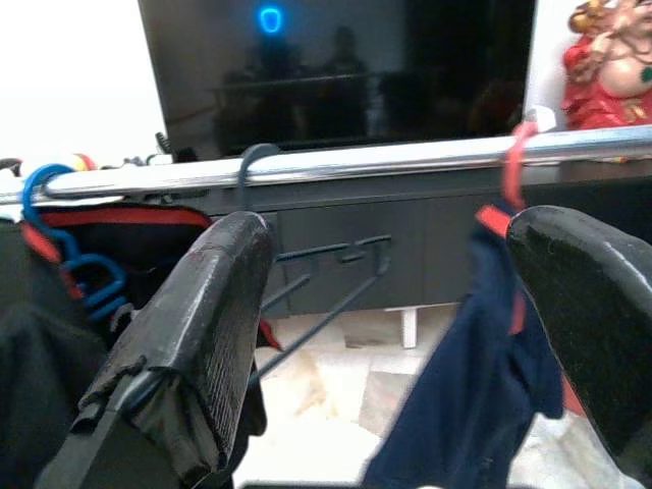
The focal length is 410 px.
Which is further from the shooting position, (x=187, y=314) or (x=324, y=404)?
(x=324, y=404)

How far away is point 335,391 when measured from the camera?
114.6 centimetres

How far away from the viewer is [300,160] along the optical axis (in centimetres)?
33.7

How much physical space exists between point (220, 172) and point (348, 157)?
108mm

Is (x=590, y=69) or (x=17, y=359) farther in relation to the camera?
(x=590, y=69)

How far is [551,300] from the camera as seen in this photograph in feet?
0.277

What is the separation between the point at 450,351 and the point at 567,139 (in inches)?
7.78

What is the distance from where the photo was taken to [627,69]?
1075 mm

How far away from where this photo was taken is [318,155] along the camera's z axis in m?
0.339

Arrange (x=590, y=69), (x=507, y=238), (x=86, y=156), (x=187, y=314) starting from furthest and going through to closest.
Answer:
(x=86, y=156)
(x=590, y=69)
(x=507, y=238)
(x=187, y=314)

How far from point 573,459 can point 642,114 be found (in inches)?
36.59

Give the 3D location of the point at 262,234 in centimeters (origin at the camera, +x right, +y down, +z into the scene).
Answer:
(-1.4, -0.1, 9.1)

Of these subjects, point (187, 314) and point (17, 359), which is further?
point (17, 359)

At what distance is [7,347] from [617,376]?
0.357 m

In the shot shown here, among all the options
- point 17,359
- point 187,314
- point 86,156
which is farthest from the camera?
point 86,156

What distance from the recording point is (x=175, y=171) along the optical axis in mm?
337

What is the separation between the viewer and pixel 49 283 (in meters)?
0.308

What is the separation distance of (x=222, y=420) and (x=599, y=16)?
1.431m

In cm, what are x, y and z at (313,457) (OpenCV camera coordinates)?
(-3.1, 52.3, 97.2)

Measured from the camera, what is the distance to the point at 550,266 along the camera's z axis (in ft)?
0.274

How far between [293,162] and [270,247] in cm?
24.7

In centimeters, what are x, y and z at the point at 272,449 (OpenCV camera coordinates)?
(-13.3, 51.9, 100.4)

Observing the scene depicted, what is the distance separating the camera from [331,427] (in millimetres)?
1041
